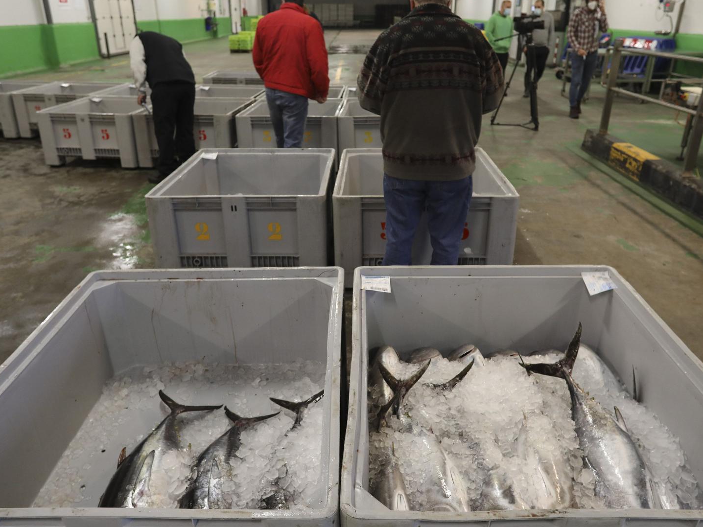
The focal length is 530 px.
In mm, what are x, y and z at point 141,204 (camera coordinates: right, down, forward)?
(-2042, -575, 5161)

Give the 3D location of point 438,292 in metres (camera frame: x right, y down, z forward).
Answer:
(0.35, 0.12, 2.15)

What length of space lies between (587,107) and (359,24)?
107 feet

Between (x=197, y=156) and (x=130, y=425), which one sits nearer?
(x=130, y=425)

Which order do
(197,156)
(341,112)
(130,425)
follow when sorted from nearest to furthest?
(130,425), (197,156), (341,112)

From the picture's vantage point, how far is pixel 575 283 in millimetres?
2174

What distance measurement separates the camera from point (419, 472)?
5.00 feet

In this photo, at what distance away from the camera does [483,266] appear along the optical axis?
217cm

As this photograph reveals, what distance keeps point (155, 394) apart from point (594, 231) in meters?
3.79

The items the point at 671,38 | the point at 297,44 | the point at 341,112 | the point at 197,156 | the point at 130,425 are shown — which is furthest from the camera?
the point at 671,38

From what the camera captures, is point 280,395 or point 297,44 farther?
point 297,44

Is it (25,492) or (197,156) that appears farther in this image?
(197,156)

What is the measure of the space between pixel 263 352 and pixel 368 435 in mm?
865

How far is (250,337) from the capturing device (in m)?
2.25

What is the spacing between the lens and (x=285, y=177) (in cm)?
412

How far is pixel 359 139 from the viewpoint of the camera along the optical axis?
18.9 feet

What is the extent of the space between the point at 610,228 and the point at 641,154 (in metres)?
1.71

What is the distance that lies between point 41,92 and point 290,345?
22.5ft

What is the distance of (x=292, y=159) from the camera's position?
4056 millimetres

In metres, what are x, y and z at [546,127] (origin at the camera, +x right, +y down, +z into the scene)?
(2.99, -2.07, 8.23)

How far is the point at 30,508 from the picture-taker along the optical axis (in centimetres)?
107

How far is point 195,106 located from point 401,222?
471cm

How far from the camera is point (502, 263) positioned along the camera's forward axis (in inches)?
124
